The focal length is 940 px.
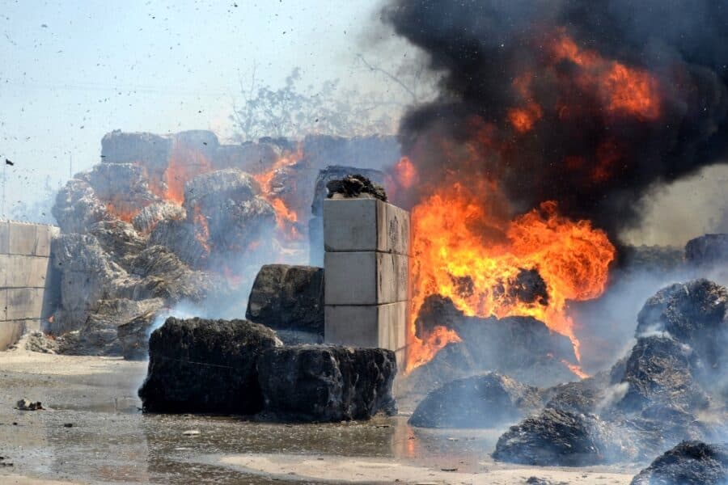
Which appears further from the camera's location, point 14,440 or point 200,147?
point 200,147

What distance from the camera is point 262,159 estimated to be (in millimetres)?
44719

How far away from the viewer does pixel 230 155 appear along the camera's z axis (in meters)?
45.4

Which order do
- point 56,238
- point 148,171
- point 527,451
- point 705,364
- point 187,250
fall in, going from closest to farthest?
point 527,451
point 705,364
point 56,238
point 187,250
point 148,171

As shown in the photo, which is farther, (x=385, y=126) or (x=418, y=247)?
(x=385, y=126)

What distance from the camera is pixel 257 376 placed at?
39.7 feet

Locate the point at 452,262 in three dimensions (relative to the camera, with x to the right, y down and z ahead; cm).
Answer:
(183, 41, 1931)

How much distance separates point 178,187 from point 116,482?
121 ft

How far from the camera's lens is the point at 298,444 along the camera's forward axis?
32.7ft

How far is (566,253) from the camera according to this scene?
20219 mm

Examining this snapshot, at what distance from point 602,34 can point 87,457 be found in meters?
16.6

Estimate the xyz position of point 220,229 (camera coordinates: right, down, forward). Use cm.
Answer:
(-508, -47, 3312)

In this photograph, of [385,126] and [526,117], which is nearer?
[526,117]

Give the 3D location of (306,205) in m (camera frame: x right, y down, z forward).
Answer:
(-2.52, -1.60, 40.75)

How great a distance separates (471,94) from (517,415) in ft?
39.6

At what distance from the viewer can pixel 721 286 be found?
46.2 feet

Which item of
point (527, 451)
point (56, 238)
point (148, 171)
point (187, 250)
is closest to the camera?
point (527, 451)

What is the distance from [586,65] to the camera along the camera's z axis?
70.3ft

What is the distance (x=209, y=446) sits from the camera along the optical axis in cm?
959

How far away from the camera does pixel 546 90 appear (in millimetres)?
21828

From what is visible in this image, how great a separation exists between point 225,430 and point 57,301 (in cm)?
1629

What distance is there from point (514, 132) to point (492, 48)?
234cm

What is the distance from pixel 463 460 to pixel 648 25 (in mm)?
15261
